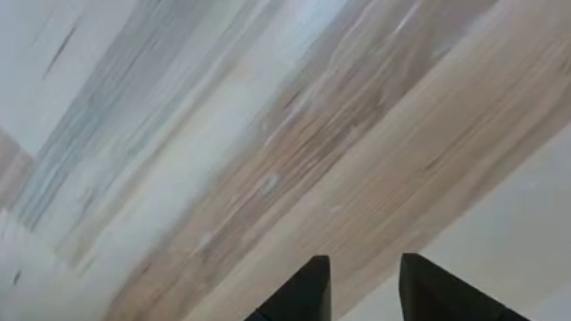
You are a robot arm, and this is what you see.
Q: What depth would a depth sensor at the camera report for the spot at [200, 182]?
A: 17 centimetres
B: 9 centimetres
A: A
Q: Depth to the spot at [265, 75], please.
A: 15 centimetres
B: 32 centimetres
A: A
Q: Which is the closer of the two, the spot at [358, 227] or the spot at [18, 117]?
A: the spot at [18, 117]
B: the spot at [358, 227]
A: B
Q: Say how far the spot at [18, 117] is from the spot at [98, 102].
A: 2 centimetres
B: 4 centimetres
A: B
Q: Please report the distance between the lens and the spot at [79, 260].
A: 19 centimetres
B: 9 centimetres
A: A
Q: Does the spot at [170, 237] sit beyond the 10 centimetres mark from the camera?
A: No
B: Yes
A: B
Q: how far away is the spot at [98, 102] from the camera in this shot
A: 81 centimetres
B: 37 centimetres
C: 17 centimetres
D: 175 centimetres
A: C
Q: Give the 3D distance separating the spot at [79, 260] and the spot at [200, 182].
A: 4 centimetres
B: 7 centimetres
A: B
